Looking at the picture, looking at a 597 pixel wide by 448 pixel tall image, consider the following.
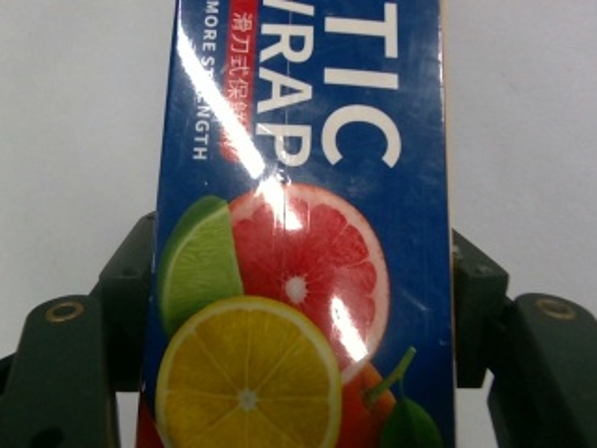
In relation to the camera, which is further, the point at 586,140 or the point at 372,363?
the point at 586,140

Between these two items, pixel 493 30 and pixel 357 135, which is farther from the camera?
pixel 493 30

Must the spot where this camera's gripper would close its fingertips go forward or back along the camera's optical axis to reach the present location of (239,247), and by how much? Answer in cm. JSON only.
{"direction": "back", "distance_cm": 4.1}

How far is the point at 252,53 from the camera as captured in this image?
0.078m

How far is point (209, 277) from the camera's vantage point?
0.230 ft

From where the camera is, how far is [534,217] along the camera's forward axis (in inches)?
6.43

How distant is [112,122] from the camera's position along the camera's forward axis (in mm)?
182

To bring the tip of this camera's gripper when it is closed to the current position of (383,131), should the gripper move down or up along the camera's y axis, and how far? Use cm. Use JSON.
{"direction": "up", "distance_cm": 2.4}

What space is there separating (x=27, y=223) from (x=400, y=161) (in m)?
0.169

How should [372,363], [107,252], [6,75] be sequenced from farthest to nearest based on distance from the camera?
[6,75], [107,252], [372,363]

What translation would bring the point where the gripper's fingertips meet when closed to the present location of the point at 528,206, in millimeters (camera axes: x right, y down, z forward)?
(90, -13, 52)

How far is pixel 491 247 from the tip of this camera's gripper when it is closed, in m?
0.089

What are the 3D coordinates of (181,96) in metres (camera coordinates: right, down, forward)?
(-0.022, -0.024, 0.075)

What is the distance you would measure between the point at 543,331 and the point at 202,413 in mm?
56

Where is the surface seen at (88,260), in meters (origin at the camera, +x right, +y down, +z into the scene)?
(-0.090, 0.016, 0.166)

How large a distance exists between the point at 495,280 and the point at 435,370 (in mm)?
20

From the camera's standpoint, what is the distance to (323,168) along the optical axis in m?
0.076

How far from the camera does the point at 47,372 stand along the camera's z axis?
0.173 ft

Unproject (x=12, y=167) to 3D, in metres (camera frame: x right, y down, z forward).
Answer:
(-0.134, -0.027, 0.178)

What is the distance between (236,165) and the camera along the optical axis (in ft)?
0.244

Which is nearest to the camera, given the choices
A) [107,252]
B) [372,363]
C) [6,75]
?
[372,363]

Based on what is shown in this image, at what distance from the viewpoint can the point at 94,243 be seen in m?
0.168

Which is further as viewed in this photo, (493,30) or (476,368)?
(493,30)

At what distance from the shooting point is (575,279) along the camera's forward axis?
0.517ft

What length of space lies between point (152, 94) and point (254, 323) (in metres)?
0.152

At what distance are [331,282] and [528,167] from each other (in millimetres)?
133
